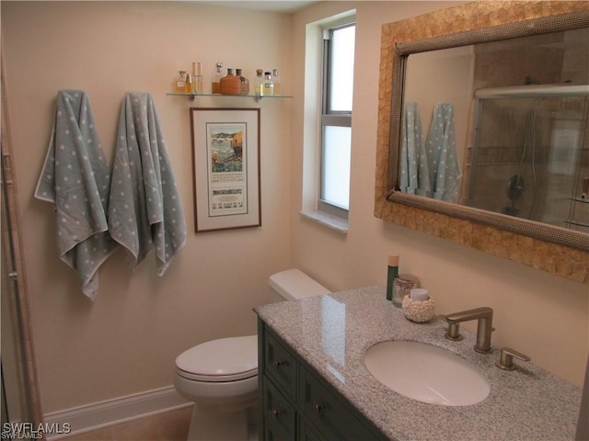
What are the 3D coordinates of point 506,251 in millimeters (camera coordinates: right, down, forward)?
(641, 93, 1421)

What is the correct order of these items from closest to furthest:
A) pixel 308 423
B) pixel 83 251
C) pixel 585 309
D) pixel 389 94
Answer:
pixel 585 309
pixel 308 423
pixel 389 94
pixel 83 251

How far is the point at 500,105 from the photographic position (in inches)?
56.2

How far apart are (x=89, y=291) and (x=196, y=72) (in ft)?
3.96

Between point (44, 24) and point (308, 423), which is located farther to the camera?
point (44, 24)

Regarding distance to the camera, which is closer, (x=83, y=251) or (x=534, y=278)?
(x=534, y=278)

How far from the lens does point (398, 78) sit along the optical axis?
1797 mm

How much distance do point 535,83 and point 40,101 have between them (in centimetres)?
200

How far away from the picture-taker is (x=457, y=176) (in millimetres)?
1595

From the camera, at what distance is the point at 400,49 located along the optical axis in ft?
5.76

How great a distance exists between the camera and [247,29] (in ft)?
8.12

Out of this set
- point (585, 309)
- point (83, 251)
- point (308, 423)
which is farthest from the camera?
point (83, 251)

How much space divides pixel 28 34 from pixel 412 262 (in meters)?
1.92

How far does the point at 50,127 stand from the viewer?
2158 mm

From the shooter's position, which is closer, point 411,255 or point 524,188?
point 524,188

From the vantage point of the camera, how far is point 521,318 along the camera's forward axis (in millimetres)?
1435

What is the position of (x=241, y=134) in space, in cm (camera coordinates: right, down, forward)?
(-29, -47, 257)

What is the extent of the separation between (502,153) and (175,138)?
161 cm

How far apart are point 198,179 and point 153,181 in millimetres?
296

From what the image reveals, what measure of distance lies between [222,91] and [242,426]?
5.59ft

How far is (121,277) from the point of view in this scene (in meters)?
2.45

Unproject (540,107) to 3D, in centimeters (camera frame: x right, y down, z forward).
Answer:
(68, -32, 131)

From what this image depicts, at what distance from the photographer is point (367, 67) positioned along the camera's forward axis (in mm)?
1997
